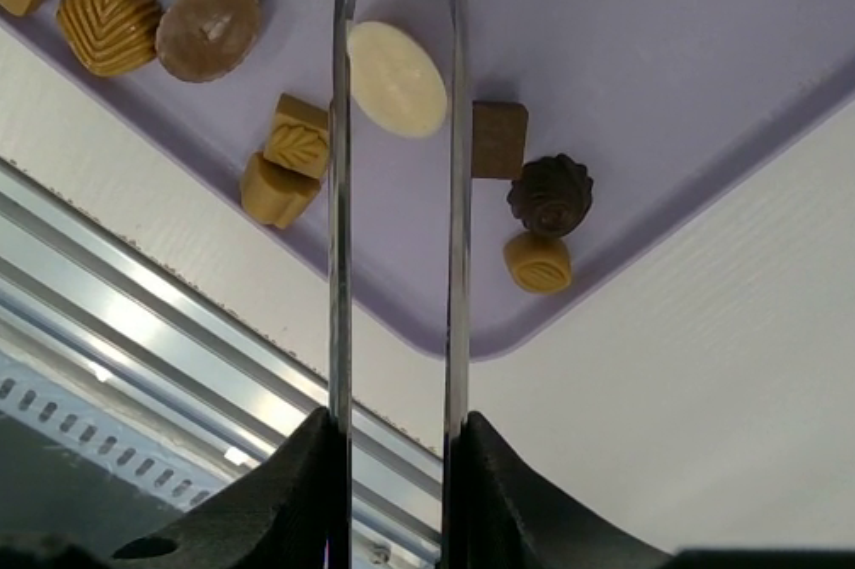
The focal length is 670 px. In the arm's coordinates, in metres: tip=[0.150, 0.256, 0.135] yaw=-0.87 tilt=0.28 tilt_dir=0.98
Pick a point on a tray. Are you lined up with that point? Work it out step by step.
Tray: pixel (670, 60)
Spot straight below the gripper: (429, 205)
Gap right in the picture ≈ 0.076 m
Gap up in the picture ≈ 0.054 m
Picture right, in the arm's axes = (cos(yaw), sin(yaw)) = (cos(-0.87), sin(-0.87)) = (0.645, -0.764)
Picture up, in the arm's axes = (-sin(yaw), cos(yaw)) = (0.764, 0.645)
Move = gap right · picture right + gap up · picture up = 0.076 · (0.645, -0.764) + 0.054 · (0.764, 0.645) = (0.090, -0.023) m
Target = tip + move = (0.150, 0.256) + (0.090, -0.023) = (0.240, 0.233) m
Length of the move = √(0.090² + (-0.023)²) = 0.093 m
Lined up (within 0.02 m)? 0.093 ≥ 0.02, so no
